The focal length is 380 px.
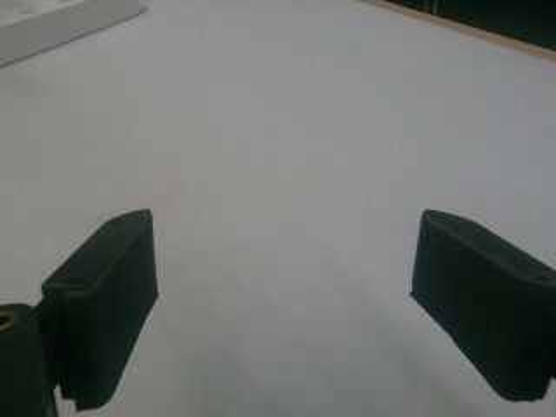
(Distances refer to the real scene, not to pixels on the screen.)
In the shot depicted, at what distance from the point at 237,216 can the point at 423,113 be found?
186 mm

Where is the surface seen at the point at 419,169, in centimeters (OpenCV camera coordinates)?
(9.1, -2.5, 25.3)

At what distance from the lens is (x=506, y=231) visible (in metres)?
0.218

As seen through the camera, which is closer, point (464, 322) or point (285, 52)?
point (464, 322)

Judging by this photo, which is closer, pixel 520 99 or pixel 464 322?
pixel 464 322

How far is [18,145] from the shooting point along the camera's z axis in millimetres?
233

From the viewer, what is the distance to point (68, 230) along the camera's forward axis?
187mm

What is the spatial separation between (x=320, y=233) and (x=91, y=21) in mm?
343

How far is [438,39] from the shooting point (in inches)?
16.96

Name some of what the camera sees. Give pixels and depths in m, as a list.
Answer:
- power strip [23,30]: 0.315 m

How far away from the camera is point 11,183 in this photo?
0.678 ft

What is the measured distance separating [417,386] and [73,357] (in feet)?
0.429

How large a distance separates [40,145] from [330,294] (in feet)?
0.677

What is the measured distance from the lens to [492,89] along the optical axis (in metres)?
0.349

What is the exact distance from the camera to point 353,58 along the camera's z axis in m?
0.376

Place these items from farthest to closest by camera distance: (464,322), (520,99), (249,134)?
(520,99), (249,134), (464,322)

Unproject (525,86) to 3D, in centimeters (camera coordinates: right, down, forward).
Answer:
(22.1, -11.0, 35.9)

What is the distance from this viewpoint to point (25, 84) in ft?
0.955
